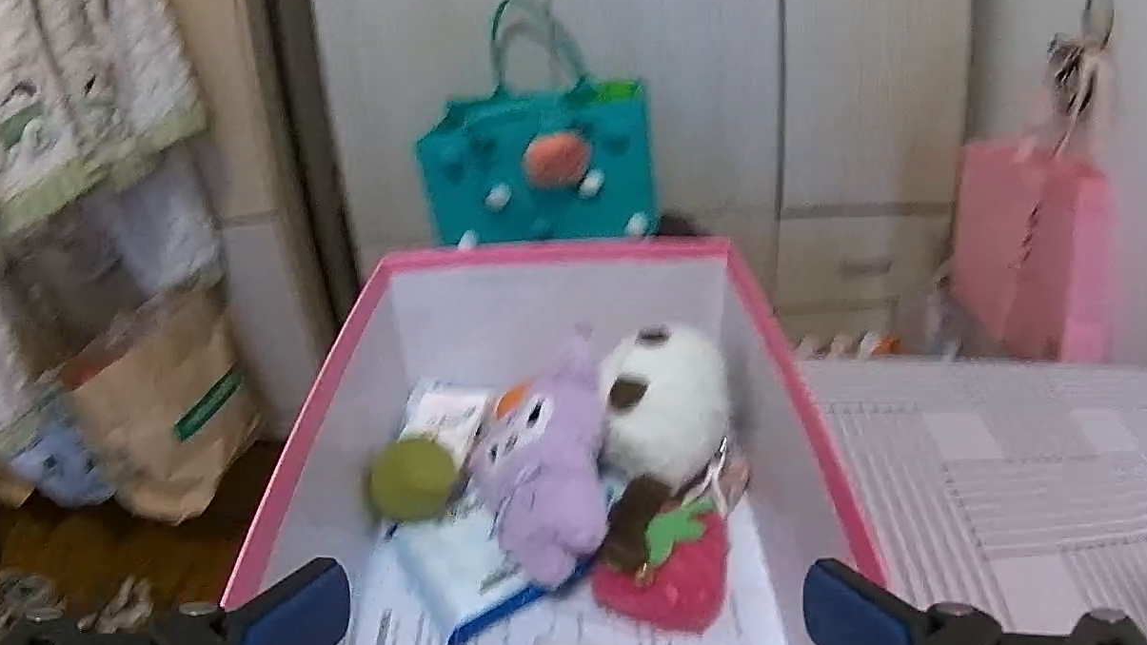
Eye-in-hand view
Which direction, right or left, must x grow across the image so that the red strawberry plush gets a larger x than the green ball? right
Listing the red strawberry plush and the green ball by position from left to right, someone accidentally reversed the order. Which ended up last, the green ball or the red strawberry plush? the green ball
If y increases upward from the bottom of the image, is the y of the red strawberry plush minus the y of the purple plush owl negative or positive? negative
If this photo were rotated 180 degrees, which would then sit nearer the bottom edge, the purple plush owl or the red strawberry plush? the purple plush owl
